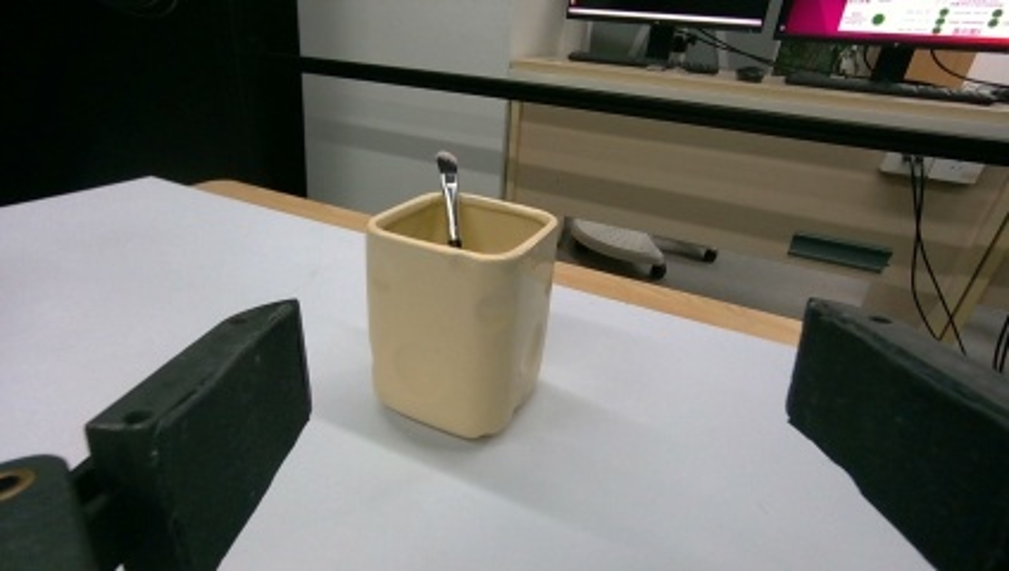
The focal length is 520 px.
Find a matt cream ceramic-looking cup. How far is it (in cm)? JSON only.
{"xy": [462, 315], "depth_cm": 23.2}
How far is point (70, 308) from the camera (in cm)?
36.2
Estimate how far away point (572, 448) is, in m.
0.27
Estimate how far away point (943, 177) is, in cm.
107.6
